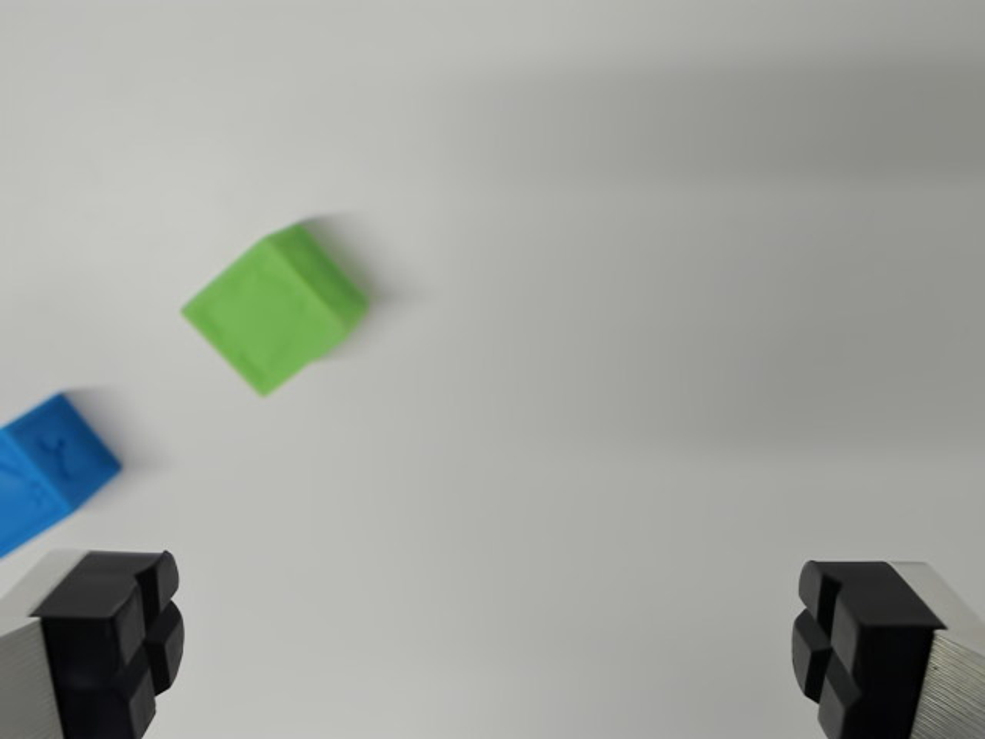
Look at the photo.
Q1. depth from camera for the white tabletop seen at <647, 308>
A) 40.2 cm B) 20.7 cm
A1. A

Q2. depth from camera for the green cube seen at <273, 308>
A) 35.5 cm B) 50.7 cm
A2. A

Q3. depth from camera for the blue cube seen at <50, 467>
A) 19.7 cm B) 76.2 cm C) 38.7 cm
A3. C

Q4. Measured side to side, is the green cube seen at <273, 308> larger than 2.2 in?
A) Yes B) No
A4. A

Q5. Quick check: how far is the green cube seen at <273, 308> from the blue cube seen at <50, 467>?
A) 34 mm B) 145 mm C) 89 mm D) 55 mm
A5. B

